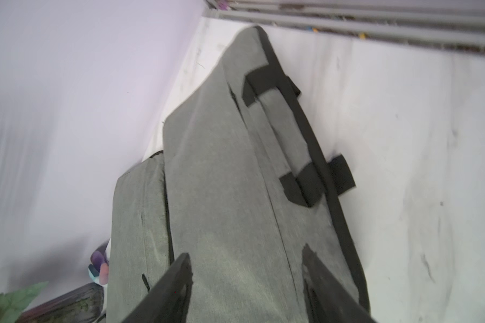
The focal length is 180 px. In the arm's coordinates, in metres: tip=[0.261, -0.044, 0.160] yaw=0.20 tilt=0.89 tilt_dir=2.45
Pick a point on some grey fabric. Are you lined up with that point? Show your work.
Grey fabric: at (232, 146)
Where the gripper would land, going straight down: (316, 230)
Offset right in the picture ~ -0.113 m
Offset up in the picture ~ 0.101 m
Picture right, in the arm's axes = (cos(yaw), sin(yaw)) = (cos(0.20), sin(0.20)) = (0.980, 0.199)
Picture up, in the arm's axes = (-sin(yaw), cos(yaw)) = (-0.199, 0.980)
Move = offset right * picture right + offset up * picture up = -0.113 * (0.980, 0.199) + 0.101 * (-0.199, 0.980) = (-0.131, 0.076) m
New position = tip + move = (0.261, -0.044) + (-0.131, 0.076) = (0.130, 0.032) m
Length of the move = sqrt((-0.131)**2 + 0.076**2) = 0.151 m
Lined up (within 0.02 m)? 0.151 >= 0.02, so no
